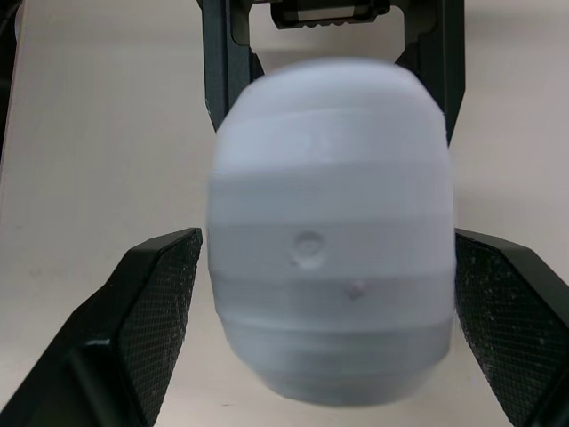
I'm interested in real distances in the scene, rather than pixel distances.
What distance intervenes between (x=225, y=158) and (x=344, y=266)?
0.036 m

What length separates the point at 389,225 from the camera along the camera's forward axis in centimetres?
6.7

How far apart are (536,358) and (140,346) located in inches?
2.79

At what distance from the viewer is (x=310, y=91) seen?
0.234ft

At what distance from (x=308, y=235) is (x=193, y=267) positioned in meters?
0.036

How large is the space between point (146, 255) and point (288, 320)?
0.032 metres

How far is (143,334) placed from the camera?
0.209 feet

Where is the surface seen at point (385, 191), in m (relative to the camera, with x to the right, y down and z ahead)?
(0.020, -0.005, 0.070)

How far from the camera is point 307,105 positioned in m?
0.073

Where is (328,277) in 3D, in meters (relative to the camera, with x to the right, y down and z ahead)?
(0.008, 0.012, 0.064)

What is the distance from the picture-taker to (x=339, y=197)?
66mm

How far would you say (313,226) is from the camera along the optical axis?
6.5 cm

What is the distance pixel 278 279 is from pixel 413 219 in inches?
1.20

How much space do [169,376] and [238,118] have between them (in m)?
0.060

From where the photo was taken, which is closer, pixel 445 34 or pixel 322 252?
pixel 322 252

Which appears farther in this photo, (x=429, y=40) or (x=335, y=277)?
(x=429, y=40)

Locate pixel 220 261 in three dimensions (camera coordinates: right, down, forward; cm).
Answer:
(-1.5, 1.1, 7.9)

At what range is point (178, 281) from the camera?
0.076 meters

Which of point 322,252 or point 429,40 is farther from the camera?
point 429,40

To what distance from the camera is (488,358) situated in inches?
2.87

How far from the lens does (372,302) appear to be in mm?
66
